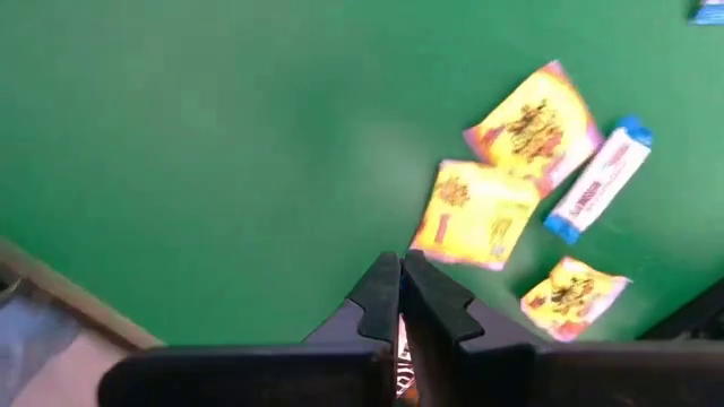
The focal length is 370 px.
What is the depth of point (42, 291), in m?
0.259
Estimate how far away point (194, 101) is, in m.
0.229
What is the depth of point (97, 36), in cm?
21.2
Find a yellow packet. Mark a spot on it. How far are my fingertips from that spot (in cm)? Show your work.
Where the fingertips would meet: at (403, 265), depth ≈ 10.9 cm
Yellow packet: at (483, 201), depth ≈ 26.1 cm
Forward = object depth - fingertip depth = 26.1 - 10.9 = 15.2 cm
Right of the fingertips ≈ 7.2 cm
Down from the fingertips ≈ -1.9 cm
Straight-line distance = √(forward² + right² + down²) = √(15.2² + 7.2² + (-1.9)²) = 16.9 cm
